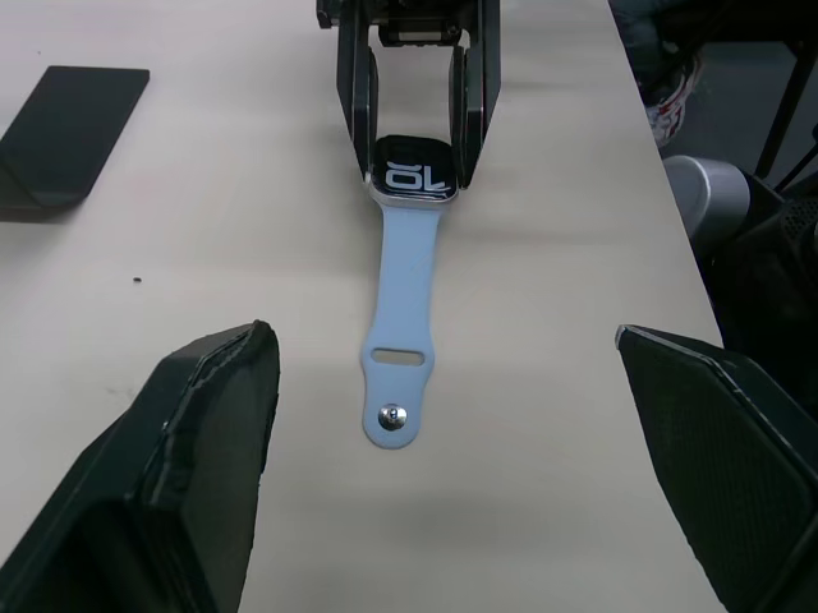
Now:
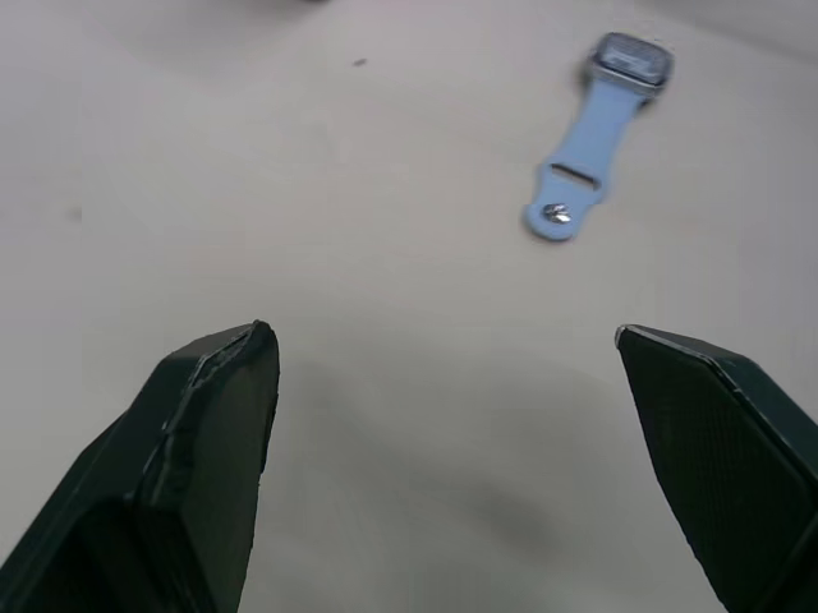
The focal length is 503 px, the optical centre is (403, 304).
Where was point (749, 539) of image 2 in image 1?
on the gripper
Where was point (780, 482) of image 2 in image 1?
on the gripper
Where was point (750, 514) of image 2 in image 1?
on the gripper
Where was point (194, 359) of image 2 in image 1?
on the gripper
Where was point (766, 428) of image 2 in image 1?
on the gripper
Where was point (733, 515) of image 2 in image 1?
on the gripper
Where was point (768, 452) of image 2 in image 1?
on the gripper
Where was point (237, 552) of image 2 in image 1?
on the gripper
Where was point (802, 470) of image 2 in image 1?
on the gripper
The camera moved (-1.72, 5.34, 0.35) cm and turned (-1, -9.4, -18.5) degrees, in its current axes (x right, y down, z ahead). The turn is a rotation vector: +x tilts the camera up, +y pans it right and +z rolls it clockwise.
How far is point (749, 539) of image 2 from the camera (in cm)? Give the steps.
In image 1: it moves with the camera, so can't triangulate
Estimated depth ≈ 6.3 cm
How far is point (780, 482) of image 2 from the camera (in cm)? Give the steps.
In image 1: it moves with the camera, so can't triangulate
Estimated depth ≈ 5.8 cm
